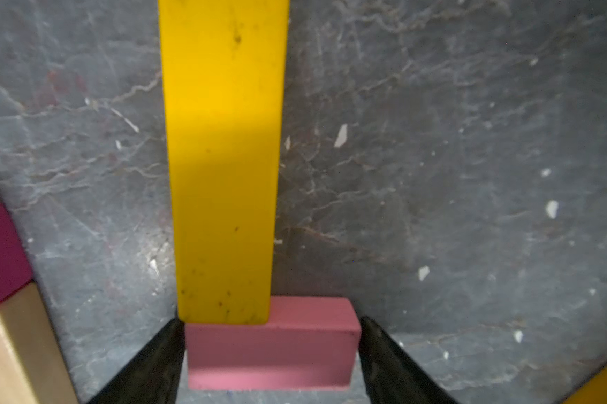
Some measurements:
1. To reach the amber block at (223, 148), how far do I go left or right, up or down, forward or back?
1.5 centimetres left, 7.0 centimetres up and 0.2 centimetres back
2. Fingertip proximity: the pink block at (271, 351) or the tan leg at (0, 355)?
The pink block
